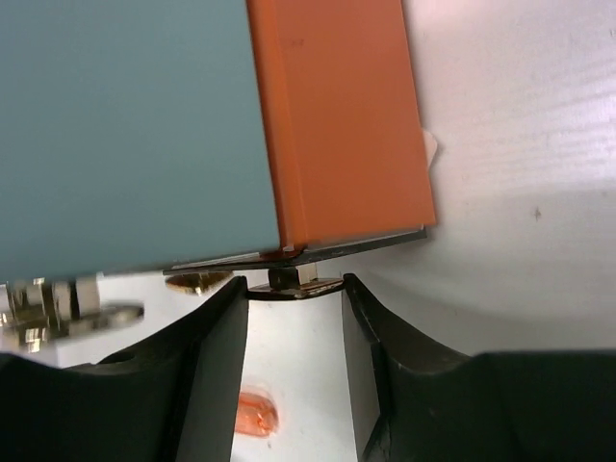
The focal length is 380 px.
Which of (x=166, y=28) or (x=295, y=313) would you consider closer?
(x=166, y=28)

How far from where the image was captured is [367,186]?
4.20 inches

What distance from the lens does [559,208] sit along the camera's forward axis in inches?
4.42

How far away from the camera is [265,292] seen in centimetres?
13.3

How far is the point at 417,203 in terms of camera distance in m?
0.125

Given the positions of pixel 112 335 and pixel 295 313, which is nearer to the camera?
pixel 295 313

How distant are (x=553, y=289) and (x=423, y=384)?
0.094 meters

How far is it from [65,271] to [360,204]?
2.79 inches

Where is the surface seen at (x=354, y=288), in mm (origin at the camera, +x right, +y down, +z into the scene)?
(15, 18, 124)

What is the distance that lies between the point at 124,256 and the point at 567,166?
0.118 metres

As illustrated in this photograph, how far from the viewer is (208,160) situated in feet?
0.237

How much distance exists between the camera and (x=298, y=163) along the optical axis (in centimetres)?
8.8

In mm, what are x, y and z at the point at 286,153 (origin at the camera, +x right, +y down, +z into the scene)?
(-5, -18, 86)

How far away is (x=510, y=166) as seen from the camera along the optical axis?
121 mm

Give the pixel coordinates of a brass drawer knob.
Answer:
(294, 283)

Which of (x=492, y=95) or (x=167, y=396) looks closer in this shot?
(x=167, y=396)

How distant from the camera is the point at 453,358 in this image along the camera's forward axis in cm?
6.7

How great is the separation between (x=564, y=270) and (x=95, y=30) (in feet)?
0.426
